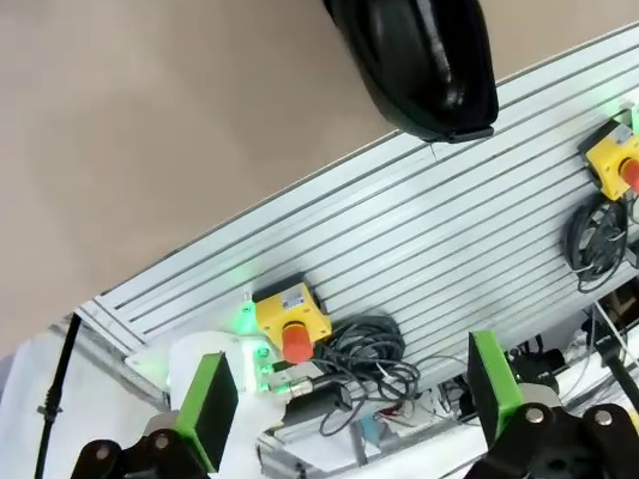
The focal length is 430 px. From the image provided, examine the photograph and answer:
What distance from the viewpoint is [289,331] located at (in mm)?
533

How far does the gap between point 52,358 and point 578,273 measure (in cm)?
192.6

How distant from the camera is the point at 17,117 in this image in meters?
0.25

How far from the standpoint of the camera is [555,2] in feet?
0.85

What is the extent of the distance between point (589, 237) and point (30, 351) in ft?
6.63

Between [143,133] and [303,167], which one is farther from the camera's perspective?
[303,167]

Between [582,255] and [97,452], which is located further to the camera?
[582,255]

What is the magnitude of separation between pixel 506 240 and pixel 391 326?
8.71 inches

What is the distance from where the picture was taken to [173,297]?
0.56 m

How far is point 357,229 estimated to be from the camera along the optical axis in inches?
21.31

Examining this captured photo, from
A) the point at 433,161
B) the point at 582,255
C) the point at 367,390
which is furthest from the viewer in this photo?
the point at 367,390

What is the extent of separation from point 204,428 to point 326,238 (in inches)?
17.14

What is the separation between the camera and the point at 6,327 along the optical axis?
37.0 centimetres

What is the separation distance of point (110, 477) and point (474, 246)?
580 millimetres

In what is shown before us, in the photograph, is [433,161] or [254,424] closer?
[433,161]

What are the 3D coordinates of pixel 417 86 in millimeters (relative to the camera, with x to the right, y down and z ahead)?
(49, -78, 207)

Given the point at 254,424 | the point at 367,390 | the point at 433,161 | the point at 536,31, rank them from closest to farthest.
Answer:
the point at 536,31 < the point at 433,161 < the point at 254,424 < the point at 367,390

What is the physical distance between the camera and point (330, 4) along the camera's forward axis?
0.18 meters

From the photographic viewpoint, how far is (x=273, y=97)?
282mm

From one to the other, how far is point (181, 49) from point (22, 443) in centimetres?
181.1

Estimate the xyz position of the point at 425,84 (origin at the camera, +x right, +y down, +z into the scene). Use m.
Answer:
(0.053, -0.079, 0.207)

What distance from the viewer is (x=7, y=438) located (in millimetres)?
1301

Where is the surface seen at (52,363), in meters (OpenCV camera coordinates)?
(-1.167, 0.538, 1.584)
